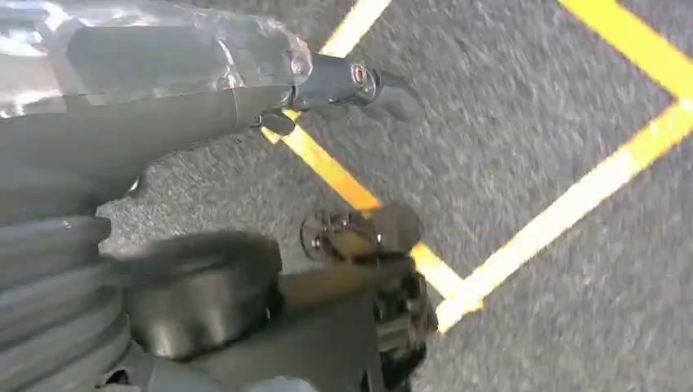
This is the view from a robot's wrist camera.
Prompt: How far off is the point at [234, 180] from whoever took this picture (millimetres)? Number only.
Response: 517

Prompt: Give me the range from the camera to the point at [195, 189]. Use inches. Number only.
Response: 21.1

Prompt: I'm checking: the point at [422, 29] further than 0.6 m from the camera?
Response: No

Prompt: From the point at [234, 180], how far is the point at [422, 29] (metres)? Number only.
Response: 0.324

